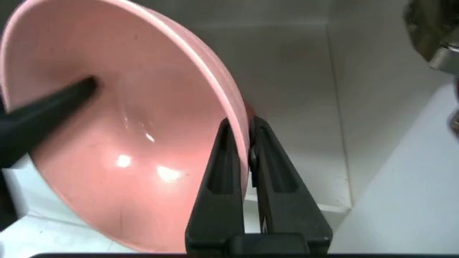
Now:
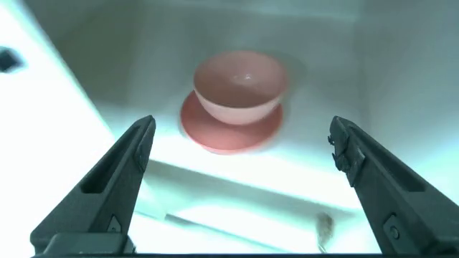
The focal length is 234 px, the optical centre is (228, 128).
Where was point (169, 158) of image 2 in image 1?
hidden
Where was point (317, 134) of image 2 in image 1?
[292, 145]
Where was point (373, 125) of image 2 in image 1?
[345, 129]
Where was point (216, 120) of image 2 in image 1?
hidden
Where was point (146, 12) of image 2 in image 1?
hidden
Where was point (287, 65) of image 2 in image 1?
[261, 80]
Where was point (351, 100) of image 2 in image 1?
[323, 107]
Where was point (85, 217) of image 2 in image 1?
on the gripper
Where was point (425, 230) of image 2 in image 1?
on the gripper
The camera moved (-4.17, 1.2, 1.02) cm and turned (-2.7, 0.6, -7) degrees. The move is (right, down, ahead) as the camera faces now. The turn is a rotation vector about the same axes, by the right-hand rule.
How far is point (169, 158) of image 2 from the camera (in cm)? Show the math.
Match in image 1: hidden, so can't triangulate
Depth ~ 35.1 cm
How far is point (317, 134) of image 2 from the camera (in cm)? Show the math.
Match in image 1: (292, 145)
Lens distortion: small
With the camera's turn undone = (292, 145) rotated by (2.7, -0.6, 7) degrees = (287, 141)
Disparity in x = 287 - 317 = -30 px
Pixels from centre = 287 - 228 = 59 px
Depth = (focal length * move right - pixels from centre * move ahead) / disparity = (234 * (-4.17) - 59 * 1.02) / (-30) = (-975.78 - 60.18) / (-30) = -1035.96 / (-30) = 34.5 cm
